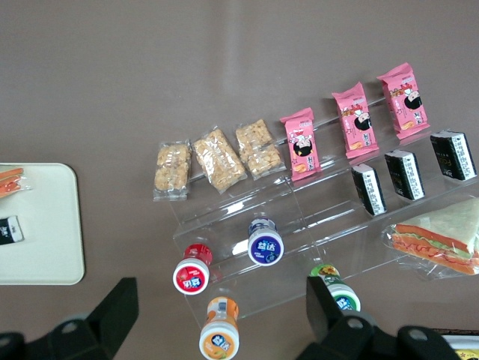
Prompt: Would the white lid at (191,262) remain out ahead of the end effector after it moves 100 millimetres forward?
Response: Yes

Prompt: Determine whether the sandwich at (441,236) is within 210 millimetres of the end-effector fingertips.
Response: No

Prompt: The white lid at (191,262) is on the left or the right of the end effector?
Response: Left

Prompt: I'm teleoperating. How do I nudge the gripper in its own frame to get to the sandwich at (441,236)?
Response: Right: 270 millimetres; down: 48 millimetres; forward: 216 millimetres

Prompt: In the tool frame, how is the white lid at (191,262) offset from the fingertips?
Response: Left: 70 millimetres; down: 109 millimetres; forward: 278 millimetres

